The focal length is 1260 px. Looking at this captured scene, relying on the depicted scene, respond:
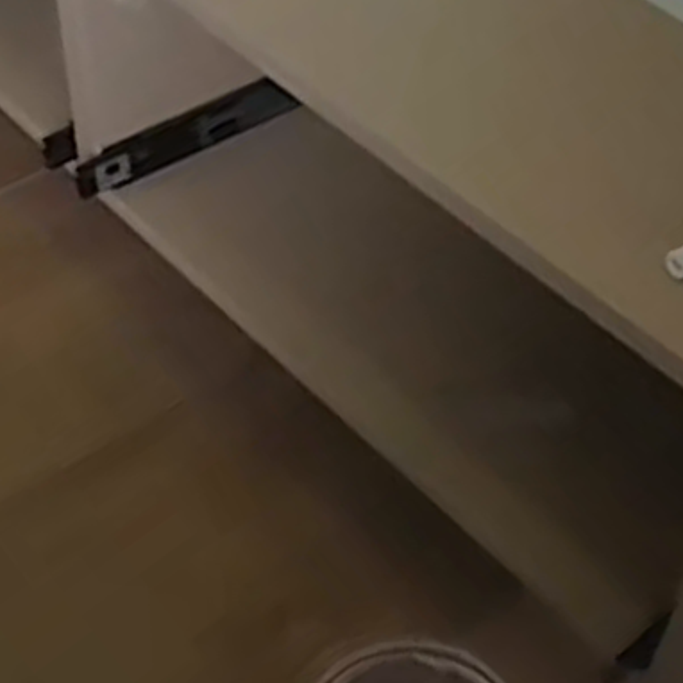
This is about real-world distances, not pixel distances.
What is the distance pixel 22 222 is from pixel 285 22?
0.60m

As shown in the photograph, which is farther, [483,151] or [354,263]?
[354,263]

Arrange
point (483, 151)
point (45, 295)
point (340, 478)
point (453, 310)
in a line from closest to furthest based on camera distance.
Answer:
point (483, 151) → point (453, 310) → point (340, 478) → point (45, 295)

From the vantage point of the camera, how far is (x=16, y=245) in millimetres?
1488

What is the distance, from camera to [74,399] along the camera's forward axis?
4.352ft

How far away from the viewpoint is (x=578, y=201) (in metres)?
0.92

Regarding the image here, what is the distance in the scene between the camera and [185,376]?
1297 mm

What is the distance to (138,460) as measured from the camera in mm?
1267

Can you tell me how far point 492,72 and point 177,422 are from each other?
495mm

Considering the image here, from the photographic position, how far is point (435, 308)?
3.499 ft

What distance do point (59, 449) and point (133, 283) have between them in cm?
20.4

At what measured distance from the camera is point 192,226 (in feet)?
3.78

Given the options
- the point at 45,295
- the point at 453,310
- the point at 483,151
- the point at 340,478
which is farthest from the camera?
the point at 45,295

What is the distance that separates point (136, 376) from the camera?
1.32 meters

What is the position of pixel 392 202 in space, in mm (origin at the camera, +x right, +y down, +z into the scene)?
(43, -117, 1072)

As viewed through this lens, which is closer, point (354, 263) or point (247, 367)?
point (354, 263)

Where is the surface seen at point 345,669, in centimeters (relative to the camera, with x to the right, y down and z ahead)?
(0.3, 23.7, 90.1)

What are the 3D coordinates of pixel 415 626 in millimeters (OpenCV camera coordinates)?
(69, 267, 1164)

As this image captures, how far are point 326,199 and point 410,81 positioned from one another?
15.2 centimetres

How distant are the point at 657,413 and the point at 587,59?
287mm

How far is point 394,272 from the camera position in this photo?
1.07 m

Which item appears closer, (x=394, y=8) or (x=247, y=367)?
(x=394, y=8)

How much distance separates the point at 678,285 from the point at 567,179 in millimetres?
179
